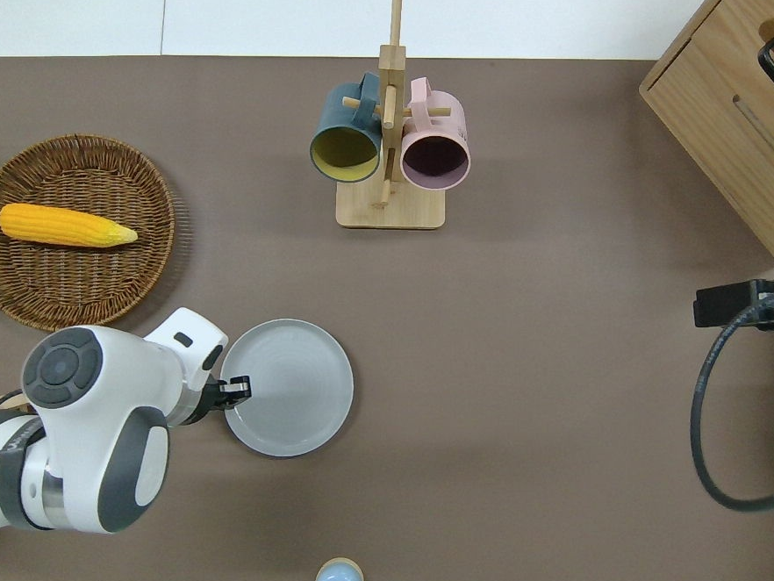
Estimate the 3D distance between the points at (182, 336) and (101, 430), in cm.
15.6
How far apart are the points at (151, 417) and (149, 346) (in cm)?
6.9
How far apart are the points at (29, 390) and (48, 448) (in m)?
0.051
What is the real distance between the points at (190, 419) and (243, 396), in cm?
8.2
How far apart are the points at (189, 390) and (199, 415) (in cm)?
7.5
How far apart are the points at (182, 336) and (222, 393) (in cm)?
11.2
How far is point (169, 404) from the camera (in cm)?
60.6
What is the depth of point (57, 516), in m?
0.507
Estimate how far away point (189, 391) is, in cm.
63.4
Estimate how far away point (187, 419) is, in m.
0.686
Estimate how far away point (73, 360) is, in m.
0.499
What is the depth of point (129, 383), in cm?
53.0
